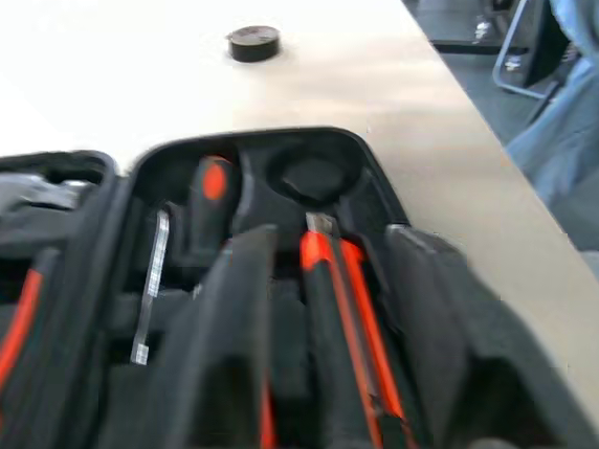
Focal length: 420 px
What's the z-distance of the small dark tape roll at (252, 44) from the camera (cm)? Tell me briefly.
Answer: Approximately 39.0 cm.
Find the distance between the small dark tape roll at (252, 44) and the surface at (39, 355). (in cm) Tell me briefly.
Answer: Approximately 32.7 cm.
Compare the surface at (52, 231) with the surface at (96, 89): which one is closer to the camera? Tell me briefly.
Answer: The surface at (52, 231), it seems.
What's farther from the viewpoint: the surface at (395, 231) or the surface at (69, 175)? Tell me briefly.
Answer: It's the surface at (69, 175).
The surface at (62, 248) or the surface at (278, 381): which one is farther away from the camera? Tell me briefly.
Answer: The surface at (62, 248) is farther.
